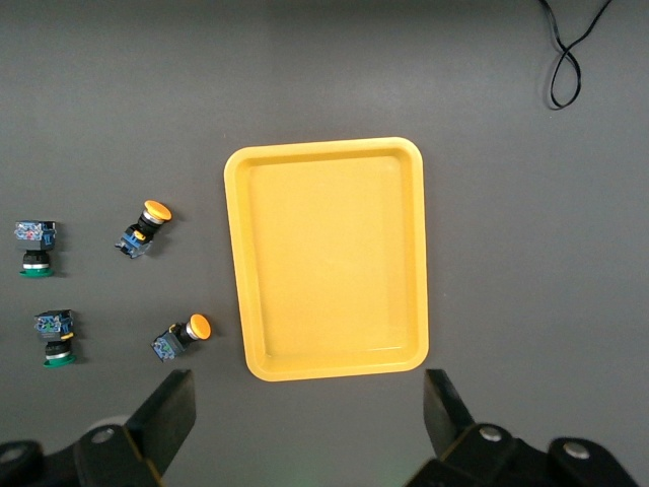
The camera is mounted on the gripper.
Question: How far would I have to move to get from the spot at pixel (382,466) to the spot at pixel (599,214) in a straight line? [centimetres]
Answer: 50.9 cm

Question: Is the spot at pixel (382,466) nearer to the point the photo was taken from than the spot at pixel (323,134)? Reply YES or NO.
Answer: NO

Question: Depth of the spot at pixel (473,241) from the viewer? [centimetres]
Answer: 57.0 cm

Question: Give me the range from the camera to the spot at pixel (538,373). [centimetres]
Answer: 60.7 cm

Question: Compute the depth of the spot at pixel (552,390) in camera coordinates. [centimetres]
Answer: 61.2 cm

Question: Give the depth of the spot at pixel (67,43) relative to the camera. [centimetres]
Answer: 51.6 cm

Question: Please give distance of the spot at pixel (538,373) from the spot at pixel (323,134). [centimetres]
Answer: 49.1 cm

